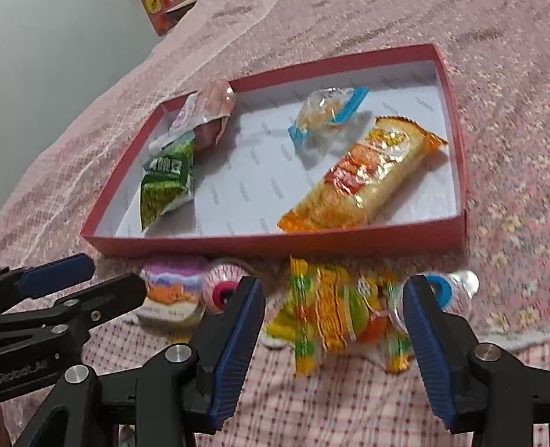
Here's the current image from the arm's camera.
- Tell me which of the point at (441, 278) and the point at (307, 212) is more distant from the lens. Answer in a sentence.
- Depth comparison of the point at (441, 278) and the point at (307, 212): the farther is the point at (307, 212).
- Please verify whether the lens is less than 230 mm from the point at (243, 283). (Y/N)
- Y
- Which is closer to the camera if you compare the point at (277, 397) and the point at (366, 119)? Answer in a sentence.
- Of the point at (277, 397) and the point at (366, 119), nearest the camera position is the point at (277, 397).
- how much further is the point at (440, 16) than the point at (476, 267) from the cam
No need to be exact. Answer in a sentence.
- The difference in camera distance, the point at (440, 16) minus the point at (476, 267), is 226 mm.
- need distance the point at (243, 283) to the point at (440, 16)
No need to be exact. Answer in a sentence.
- The distance separating the point at (243, 283) and the point at (440, 16) is roughly 454 mm.
